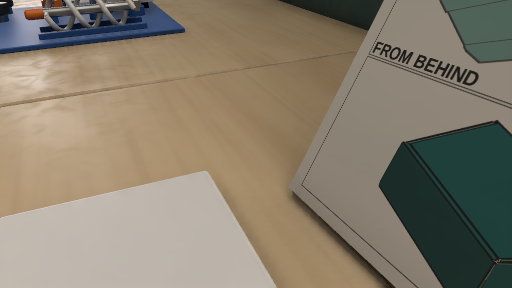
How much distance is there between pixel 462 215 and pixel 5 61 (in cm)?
58.6

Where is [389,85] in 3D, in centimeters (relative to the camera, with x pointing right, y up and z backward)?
(7.2, 3.1, -22.6)

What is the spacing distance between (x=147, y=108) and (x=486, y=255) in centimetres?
31.9

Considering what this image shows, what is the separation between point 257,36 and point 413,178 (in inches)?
19.07

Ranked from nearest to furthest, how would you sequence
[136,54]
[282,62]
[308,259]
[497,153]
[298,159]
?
[497,153], [308,259], [298,159], [282,62], [136,54]

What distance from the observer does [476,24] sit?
19.5 cm

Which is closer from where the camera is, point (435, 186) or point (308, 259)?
point (435, 186)

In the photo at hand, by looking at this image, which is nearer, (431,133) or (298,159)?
(431,133)

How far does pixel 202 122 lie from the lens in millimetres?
374

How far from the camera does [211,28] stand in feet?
2.299

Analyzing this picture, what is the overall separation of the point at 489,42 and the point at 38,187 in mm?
283

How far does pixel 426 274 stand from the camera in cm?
18.5

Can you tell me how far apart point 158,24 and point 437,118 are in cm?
59.2

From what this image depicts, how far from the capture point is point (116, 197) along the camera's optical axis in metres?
0.254

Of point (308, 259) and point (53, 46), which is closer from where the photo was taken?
point (308, 259)

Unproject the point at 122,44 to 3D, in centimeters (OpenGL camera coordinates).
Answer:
(-19.8, 14.8, -62.3)

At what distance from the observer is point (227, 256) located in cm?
20.7

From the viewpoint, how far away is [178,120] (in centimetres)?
37.9

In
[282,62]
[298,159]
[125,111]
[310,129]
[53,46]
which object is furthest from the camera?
[53,46]

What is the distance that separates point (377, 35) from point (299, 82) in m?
0.219

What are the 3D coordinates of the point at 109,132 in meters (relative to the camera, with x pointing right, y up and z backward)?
(-0.126, 0.010, -0.361)

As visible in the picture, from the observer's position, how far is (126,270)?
20.0 centimetres

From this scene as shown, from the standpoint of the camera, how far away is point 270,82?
461mm
